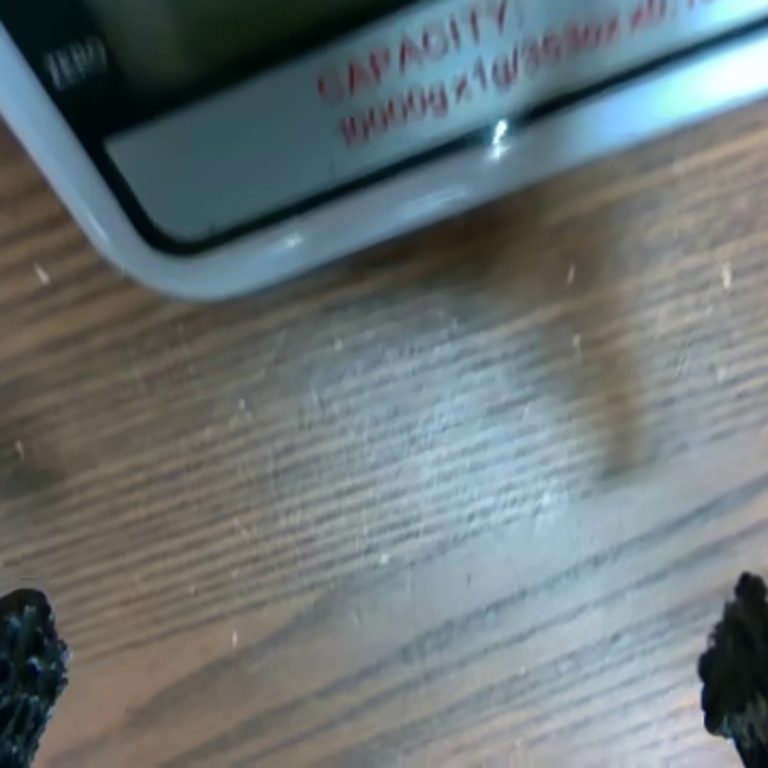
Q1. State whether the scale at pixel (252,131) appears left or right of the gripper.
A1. Looks like left.

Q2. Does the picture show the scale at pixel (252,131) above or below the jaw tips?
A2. In the picture, the scale at pixel (252,131) is above the jaw tips.

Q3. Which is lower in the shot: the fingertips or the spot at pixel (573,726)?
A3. The spot at pixel (573,726) is lower in the shot.

